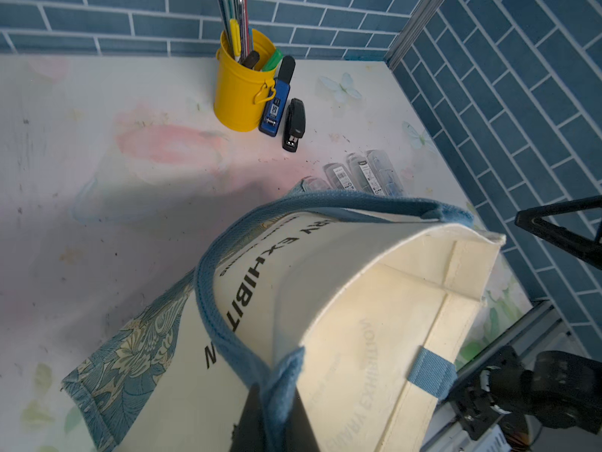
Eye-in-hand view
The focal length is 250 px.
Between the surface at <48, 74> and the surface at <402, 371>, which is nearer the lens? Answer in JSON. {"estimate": "surface at <402, 371>"}
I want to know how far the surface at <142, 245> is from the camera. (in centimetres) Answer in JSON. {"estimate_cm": 33.0}
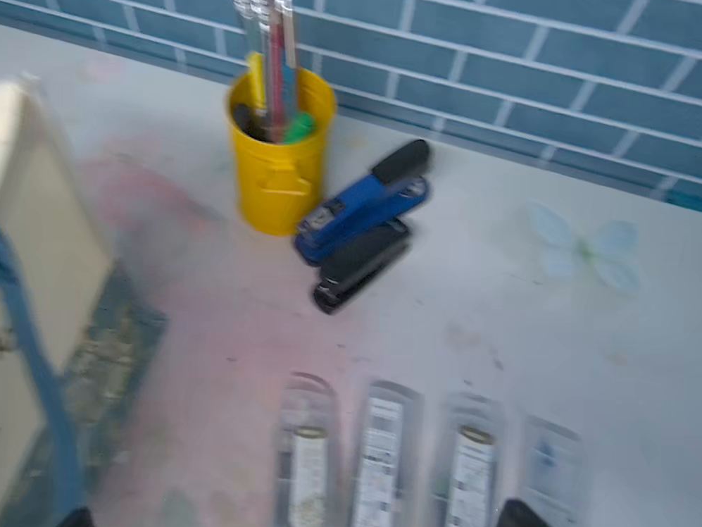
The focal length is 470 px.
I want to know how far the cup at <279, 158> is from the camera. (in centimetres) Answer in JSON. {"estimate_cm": 38.9}
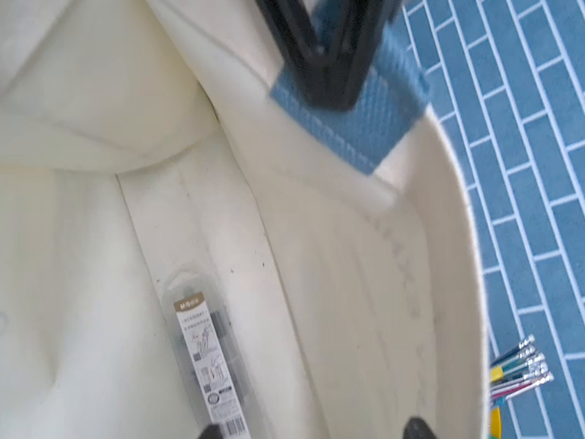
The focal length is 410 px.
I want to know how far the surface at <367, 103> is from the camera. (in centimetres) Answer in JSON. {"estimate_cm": 11.6}
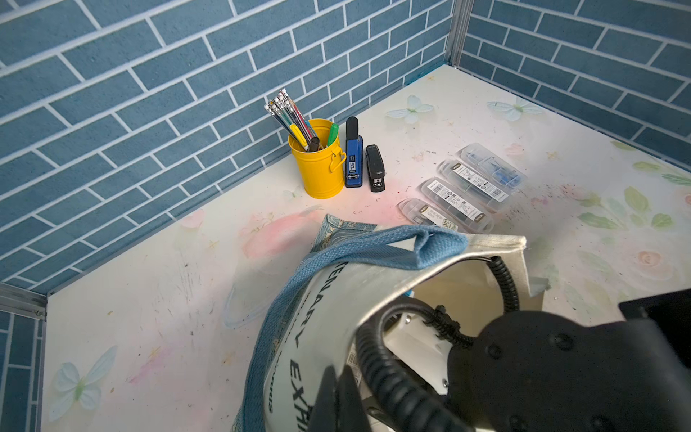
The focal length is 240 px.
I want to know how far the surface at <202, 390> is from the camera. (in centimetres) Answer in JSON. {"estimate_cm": 36.2}
